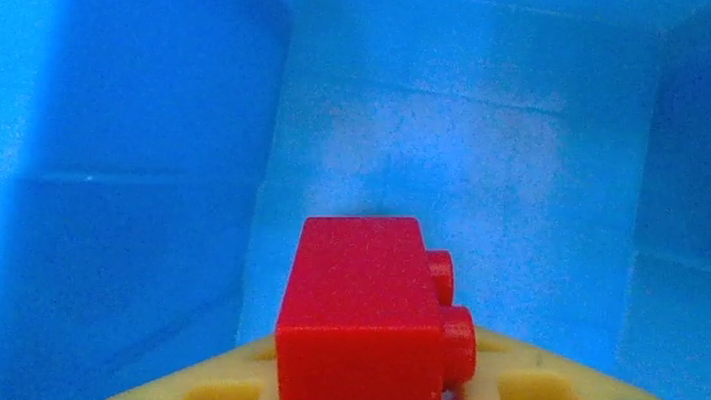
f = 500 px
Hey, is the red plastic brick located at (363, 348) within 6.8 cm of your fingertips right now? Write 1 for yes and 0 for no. 1
